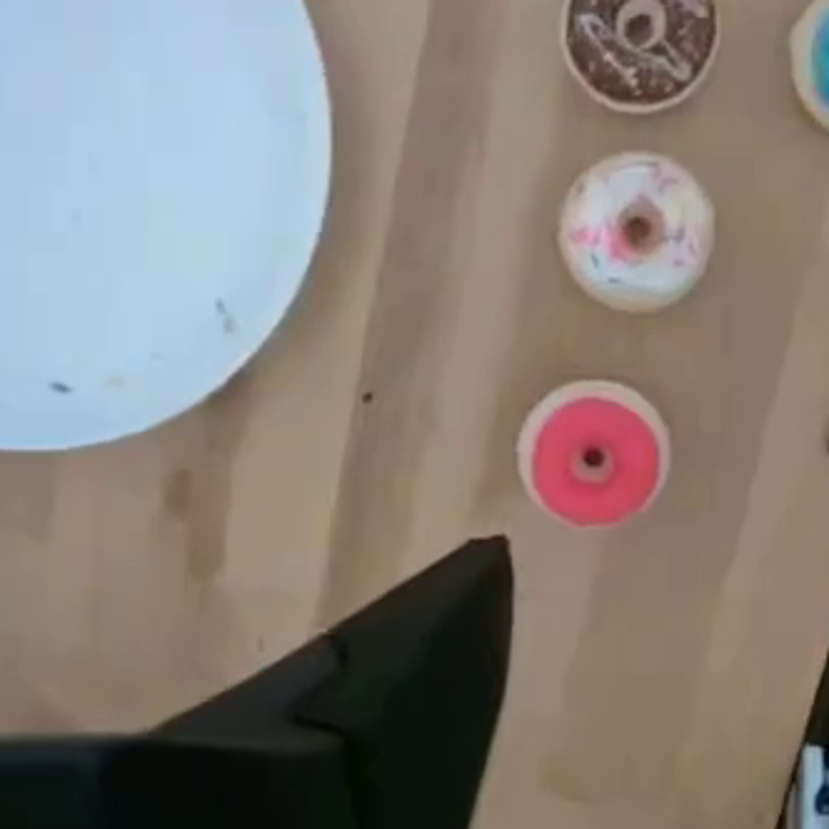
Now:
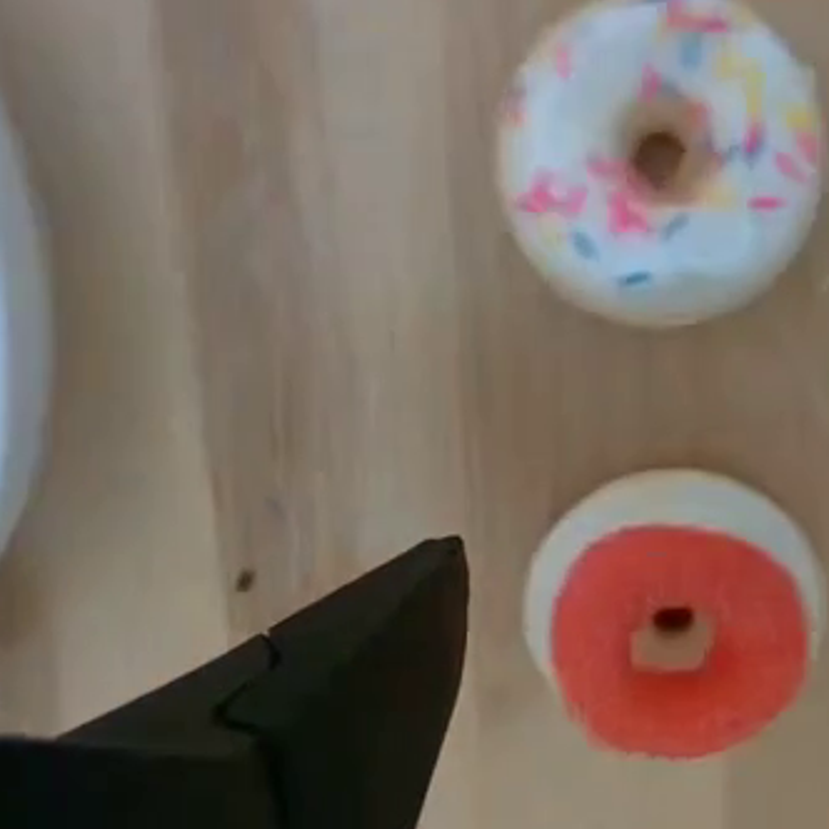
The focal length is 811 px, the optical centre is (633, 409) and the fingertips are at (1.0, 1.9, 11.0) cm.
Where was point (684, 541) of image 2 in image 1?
[611, 410]
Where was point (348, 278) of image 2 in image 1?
[470, 253]
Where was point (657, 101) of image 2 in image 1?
[642, 205]
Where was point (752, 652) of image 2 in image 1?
[631, 476]
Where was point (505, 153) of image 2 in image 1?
[569, 212]
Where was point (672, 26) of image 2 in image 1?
[655, 177]
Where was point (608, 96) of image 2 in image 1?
[621, 198]
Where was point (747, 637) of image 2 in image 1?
[630, 468]
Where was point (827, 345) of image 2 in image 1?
[698, 342]
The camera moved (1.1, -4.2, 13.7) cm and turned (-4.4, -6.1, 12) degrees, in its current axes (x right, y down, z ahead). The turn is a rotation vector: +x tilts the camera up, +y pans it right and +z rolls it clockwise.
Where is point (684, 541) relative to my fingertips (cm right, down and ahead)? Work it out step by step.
In image 1: (611, 410)
Lens distortion: small
Without the rotation = (611, 410) rotated by (4.4, 6.1, -12) degrees = (691, 343)
Parallax in y = 343 − 541 = -198 px
Pixels from centre = 343 − 409 = -66 px
Depth = (focal length × move down − pixels from centre × move ahead) / parallax = (811 × (-4.2) − (-66) × 13.7) / (-198) = (-3406.2 − (-904.2)) / (-198) = -2502 / (-198) = 12.6 cm
Right of the camera = (x − centre x) × depth / focal length = (684 − 633) × 12.6 / 811 = 0.8 cm
Down from the camera = (y − centre y) × depth / focal length = (541 − 409) × 12.6 / 811 = 2.1 cm
Offset = (right, down, depth) − fingertips = (0.8, 2.1, 12.6) − (1.0, 1.9, 11.0) = (-0.2, 0.2, 1.6) cm
Is that point where the fingertips would close? no
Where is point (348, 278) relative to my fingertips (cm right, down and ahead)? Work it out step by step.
In image 1: (470, 253)
Lens distortion: small
Without the rotation = (470, 253) rotated by (4.4, 6.1, -12) degrees = (521, 220)
Parallax in x = 521 − 348 = 173 px
Pixels from centre = 521 − 633 = -112 px
Depth = (focal length × move right − pixels from centre × move ahead) / parallax = (811 × 1.1 − (-112) × 13.7) / 173 = (892.1 − (-1534.4)) / 173 = 2426.5 / 173 = 14.0 cm
Right of the camera = (x − centre x) × depth / focal length = (348 − 633) × 14.0 / 811 = -4.9 cm
Down from the camera = (y − centre y) × depth / focal length = (278 − 409) × 14.0 / 811 = -2.3 cm
Offset = (right, down, depth) − fingertips = (-4.9, -2.3, 14.0) − (1.0, 1.9, 11.0) = (-5.9, -4.2, 3.0) cm
Is that point where the fingertips would close? no
